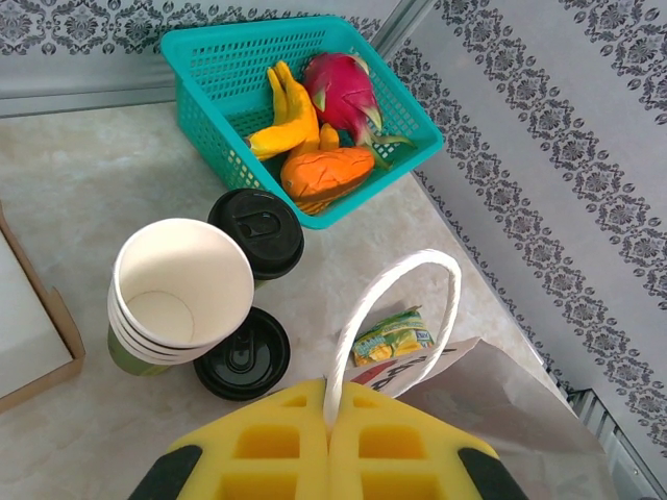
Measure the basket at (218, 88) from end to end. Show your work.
Actual size ~ 27.0 cm
Opposite edges: (227, 24), (366, 201)
Apparent size = sqrt((366 - 227)**2 + (201 - 24)**2) = 225 px
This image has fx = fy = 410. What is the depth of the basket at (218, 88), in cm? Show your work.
Distance = focal length * actual size / apparent size = 410 * 27.0 / 225 = 49.2 cm
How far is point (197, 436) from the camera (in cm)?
6.7
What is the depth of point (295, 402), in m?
0.081
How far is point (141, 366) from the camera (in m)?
0.304
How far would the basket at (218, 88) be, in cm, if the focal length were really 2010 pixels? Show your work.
Distance = focal length * actual size / apparent size = 2010 * 27.0 / 225 = 241.2 cm
